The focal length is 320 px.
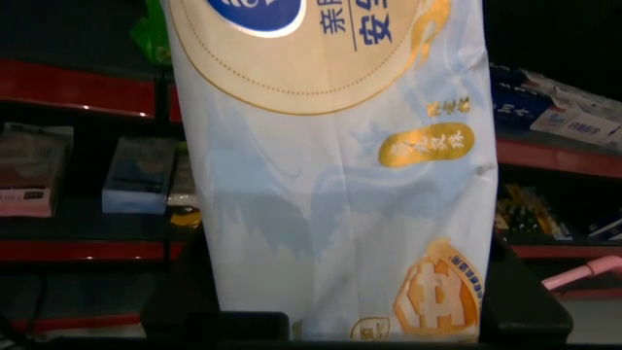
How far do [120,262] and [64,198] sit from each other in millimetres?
163

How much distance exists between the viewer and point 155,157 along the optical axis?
0.689m

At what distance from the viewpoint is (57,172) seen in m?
0.614

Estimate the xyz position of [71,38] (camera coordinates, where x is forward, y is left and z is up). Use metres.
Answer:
(0.330, 0.247, 0.143)

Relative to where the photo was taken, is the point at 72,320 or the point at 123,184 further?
the point at 72,320

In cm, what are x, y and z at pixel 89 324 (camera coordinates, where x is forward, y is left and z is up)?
(84.1, 57.8, -39.2)

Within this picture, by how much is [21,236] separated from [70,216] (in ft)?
0.249

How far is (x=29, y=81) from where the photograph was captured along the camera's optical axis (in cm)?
30.5

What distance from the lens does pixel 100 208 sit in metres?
0.632

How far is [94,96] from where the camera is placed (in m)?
0.323

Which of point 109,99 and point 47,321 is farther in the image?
point 47,321

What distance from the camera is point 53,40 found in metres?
0.322

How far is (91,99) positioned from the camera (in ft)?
1.059

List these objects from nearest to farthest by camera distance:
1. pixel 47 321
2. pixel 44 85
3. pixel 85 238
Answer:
pixel 44 85 < pixel 85 238 < pixel 47 321

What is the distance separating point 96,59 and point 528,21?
77.9cm

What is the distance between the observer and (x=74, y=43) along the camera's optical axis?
0.328 metres

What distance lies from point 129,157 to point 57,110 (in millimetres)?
373

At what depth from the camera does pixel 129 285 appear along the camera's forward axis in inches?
35.31

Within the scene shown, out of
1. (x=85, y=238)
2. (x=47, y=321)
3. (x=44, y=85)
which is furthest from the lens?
(x=47, y=321)

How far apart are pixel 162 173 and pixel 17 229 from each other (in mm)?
257

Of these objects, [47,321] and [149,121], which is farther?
[47,321]

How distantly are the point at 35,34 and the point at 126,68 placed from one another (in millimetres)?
91

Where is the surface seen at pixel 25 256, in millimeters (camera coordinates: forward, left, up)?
(586, 520, -147)
